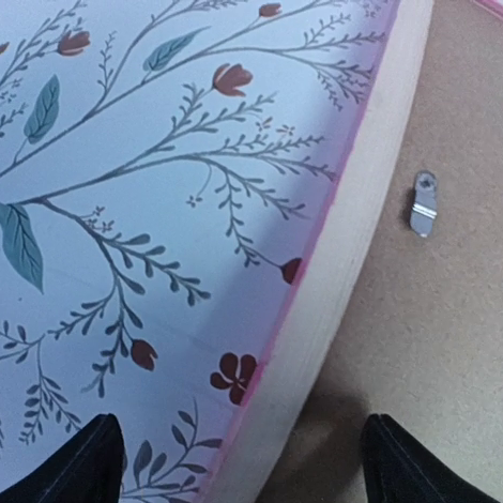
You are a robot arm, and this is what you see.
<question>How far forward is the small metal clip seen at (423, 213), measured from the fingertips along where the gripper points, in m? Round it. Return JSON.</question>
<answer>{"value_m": 0.04}</answer>
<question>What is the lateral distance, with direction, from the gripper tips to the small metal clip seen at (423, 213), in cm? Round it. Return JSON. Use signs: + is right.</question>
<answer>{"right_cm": 6}</answer>
